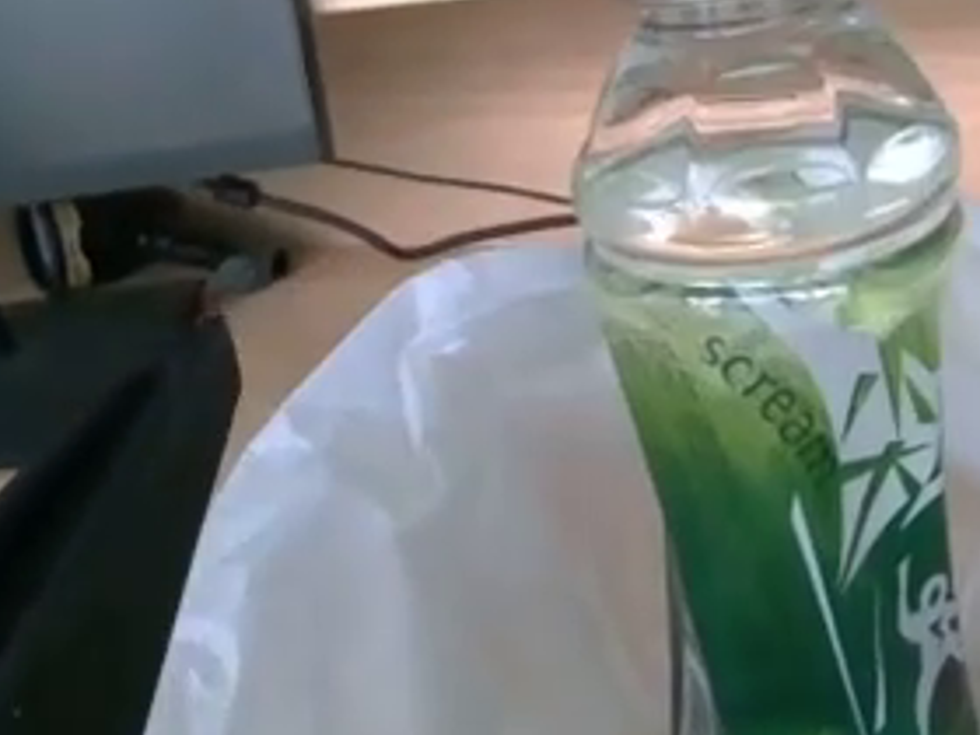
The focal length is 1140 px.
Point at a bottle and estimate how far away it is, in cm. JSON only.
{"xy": [792, 432], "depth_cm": 18.9}
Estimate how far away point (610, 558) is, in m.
0.25
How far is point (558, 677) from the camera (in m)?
0.24
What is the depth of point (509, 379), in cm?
22.4
